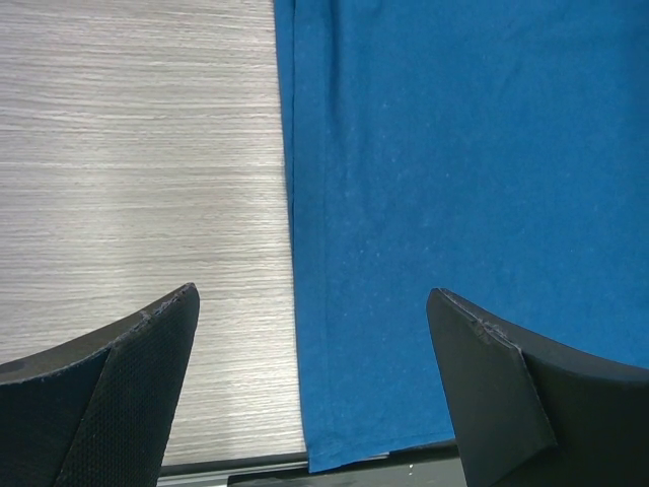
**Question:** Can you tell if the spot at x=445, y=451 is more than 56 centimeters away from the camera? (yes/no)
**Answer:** no

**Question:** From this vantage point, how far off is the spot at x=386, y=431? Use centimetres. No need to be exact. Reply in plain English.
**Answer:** Relative to the camera, the spot at x=386, y=431 sits at a depth of 33 centimeters.

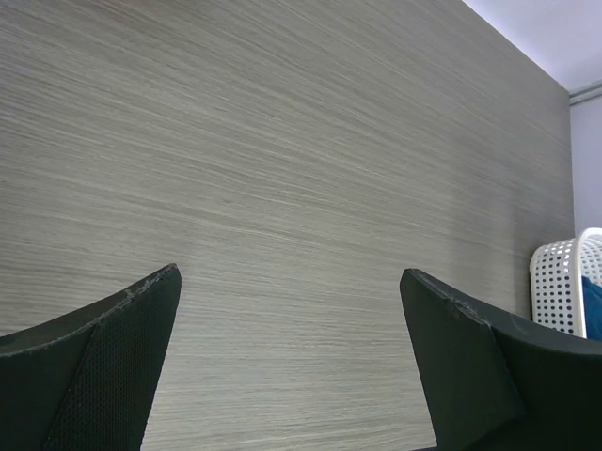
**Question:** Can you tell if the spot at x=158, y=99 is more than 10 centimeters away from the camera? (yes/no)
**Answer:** yes

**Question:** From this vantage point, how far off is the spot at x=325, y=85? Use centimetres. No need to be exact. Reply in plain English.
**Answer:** Relative to the camera, the spot at x=325, y=85 sits at a depth of 44 centimeters.

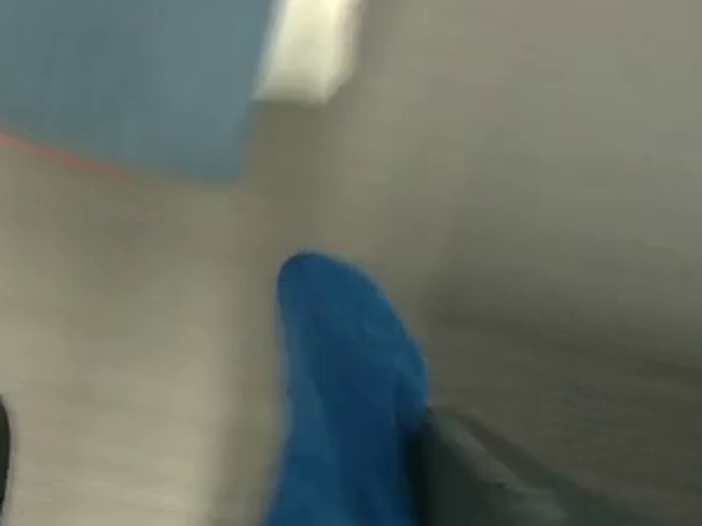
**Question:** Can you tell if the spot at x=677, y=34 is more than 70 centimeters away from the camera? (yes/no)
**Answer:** no

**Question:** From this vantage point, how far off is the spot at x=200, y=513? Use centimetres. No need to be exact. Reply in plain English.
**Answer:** Relative to the camera, the spot at x=200, y=513 sits at a depth of 41 centimeters.

